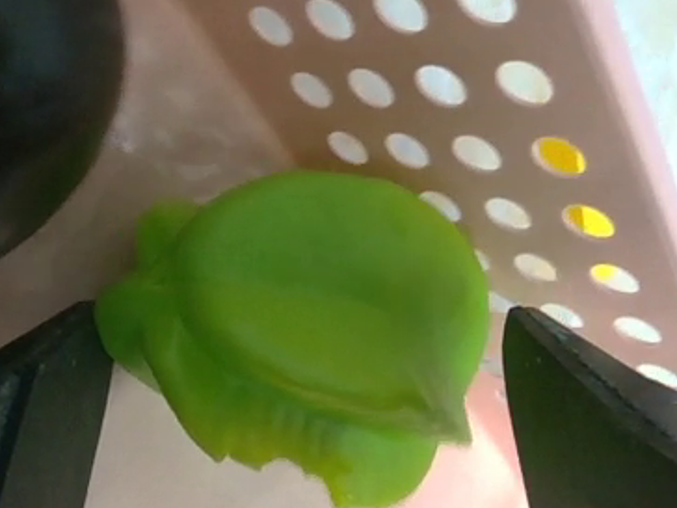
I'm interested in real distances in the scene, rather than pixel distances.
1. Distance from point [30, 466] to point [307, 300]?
Around 1.9 in, point to point.
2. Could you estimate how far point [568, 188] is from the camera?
It's roughly 5.4 in from the lens.
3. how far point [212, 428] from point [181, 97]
Somewhere around 2.6 in.
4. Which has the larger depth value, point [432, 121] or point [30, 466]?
I'd go with point [432, 121].
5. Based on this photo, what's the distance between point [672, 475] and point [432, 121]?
roughly 3.0 in
